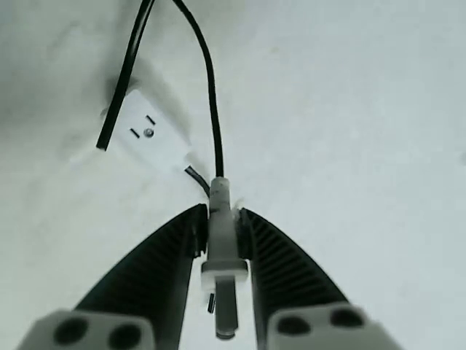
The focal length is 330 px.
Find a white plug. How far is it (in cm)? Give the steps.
Location: (144, 130)
Edge pixels: (120, 108), (186, 166)
Size in the image = sqrt((186 - 120)^2 + (166 - 108)^2) = 88 px
True size: about 5.5 cm
Distance = focal length * true size / size in the image = 330 * 5.5 / 88 = 20.6 cm
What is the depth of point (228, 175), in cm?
22.3
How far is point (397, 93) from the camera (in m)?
0.22
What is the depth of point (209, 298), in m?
0.26
